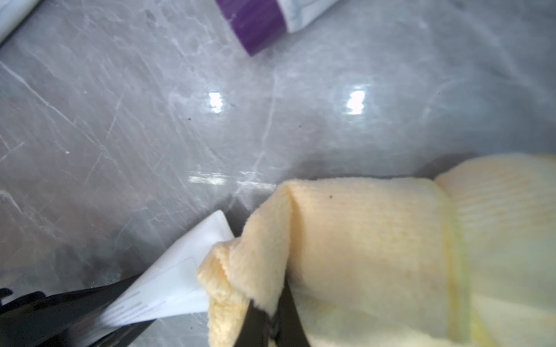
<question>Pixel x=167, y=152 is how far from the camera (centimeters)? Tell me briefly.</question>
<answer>Roughly 12.3 cm from the viewpoint.</answer>
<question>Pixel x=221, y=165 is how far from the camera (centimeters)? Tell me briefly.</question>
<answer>Roughly 11.5 cm from the viewpoint.</answer>
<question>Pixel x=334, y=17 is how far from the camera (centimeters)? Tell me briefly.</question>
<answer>Roughly 8.8 cm from the viewpoint.</answer>
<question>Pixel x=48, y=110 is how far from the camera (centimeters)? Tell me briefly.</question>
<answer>Roughly 14.1 cm from the viewpoint.</answer>
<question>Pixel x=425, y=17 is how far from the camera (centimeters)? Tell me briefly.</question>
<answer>Roughly 8.0 cm from the viewpoint.</answer>
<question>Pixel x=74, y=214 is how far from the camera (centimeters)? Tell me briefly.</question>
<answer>Roughly 15.4 cm from the viewpoint.</answer>
